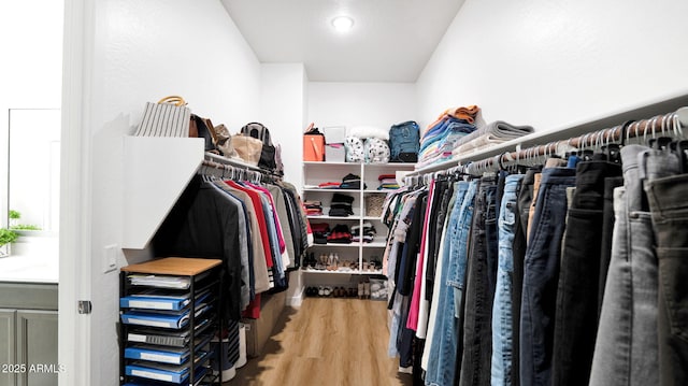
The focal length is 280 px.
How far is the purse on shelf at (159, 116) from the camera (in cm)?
141.5
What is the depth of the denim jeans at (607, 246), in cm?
49.8
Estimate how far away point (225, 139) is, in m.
1.895
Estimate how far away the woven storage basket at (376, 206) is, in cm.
367.6
